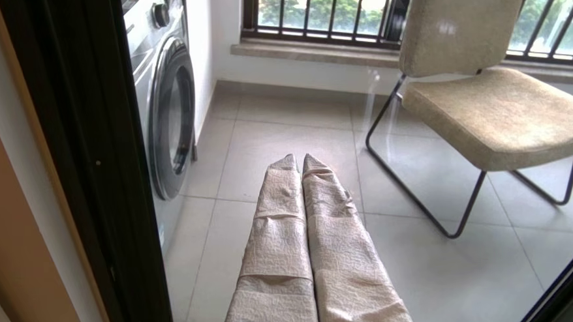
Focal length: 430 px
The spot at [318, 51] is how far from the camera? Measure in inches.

about 87.7 inches

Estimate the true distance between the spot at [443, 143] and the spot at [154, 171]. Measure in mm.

about 1474 millimeters

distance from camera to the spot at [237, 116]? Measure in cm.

about 214.1 centimeters

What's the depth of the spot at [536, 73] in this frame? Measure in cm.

about 220.4 centimeters

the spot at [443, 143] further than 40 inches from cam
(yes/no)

yes

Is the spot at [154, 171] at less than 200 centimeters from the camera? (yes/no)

yes

